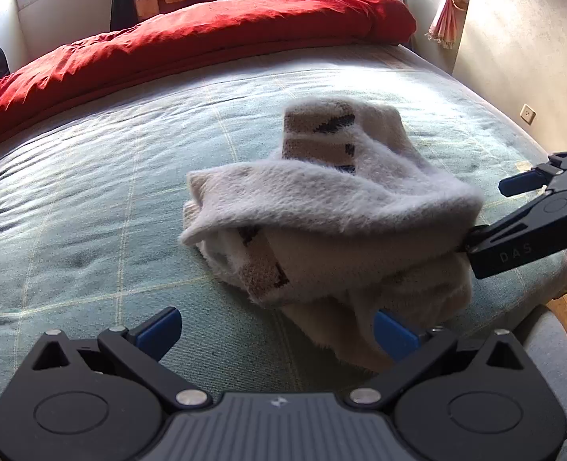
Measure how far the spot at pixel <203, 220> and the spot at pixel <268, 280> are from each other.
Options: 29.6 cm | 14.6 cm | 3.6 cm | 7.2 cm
7.2 cm
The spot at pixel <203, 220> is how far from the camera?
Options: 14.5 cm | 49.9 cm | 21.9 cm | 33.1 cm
21.9 cm
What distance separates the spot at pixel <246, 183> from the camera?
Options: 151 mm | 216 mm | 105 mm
216 mm
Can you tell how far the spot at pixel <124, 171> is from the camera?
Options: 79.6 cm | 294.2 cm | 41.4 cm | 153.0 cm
41.4 cm
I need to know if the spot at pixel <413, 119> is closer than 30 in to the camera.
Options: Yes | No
Yes
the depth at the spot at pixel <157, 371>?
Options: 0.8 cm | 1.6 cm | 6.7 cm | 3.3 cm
6.7 cm
